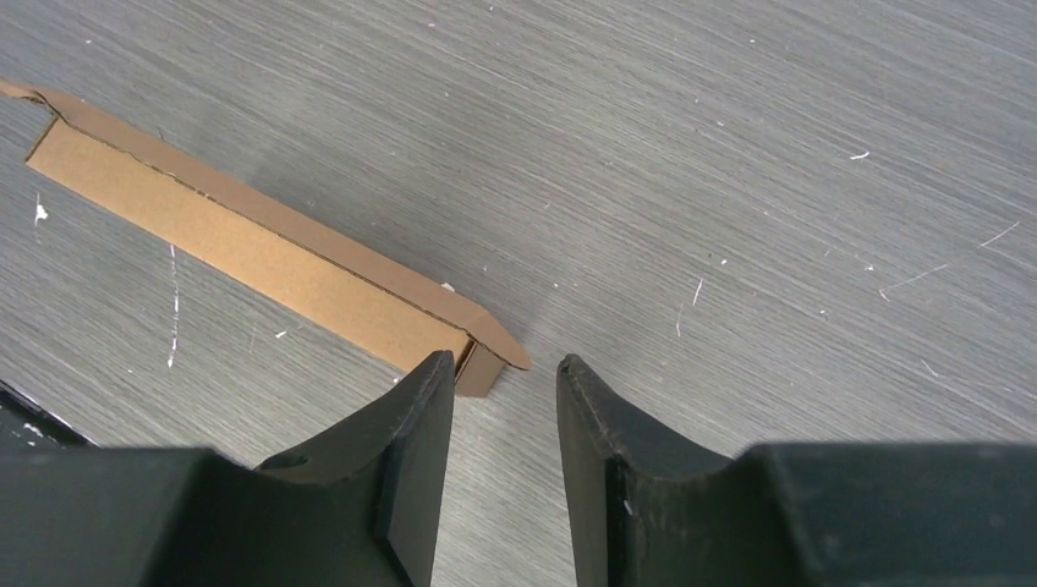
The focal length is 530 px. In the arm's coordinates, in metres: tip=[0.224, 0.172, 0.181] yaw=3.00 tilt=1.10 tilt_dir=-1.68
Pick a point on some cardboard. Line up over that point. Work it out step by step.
Cardboard: at (383, 306)
Where the gripper would land: (522, 393)
Error right in the image ≈ -0.044 m
Error up in the image ≈ 0.024 m
Image right, in the arm's axes = (cos(yaw), sin(yaw)) = (cos(3.00), sin(3.00)) = (-0.990, 0.141)
Image up, in the arm's axes = (-sin(yaw), cos(yaw)) = (-0.141, -0.990)
Move = error right * image right + error up * image up = -0.044 * (-0.990, 0.141) + 0.024 * (-0.141, -0.990) = (0.040, -0.030) m
Target = tip + move = (0.224, 0.172) + (0.040, -0.030) = (0.264, 0.142) m
Distance to move = sqrt(0.040^2 + (-0.030)^2) = 0.050 m
Lined up before moving (within 0.02 m)? 0.050 >= 0.02, so no
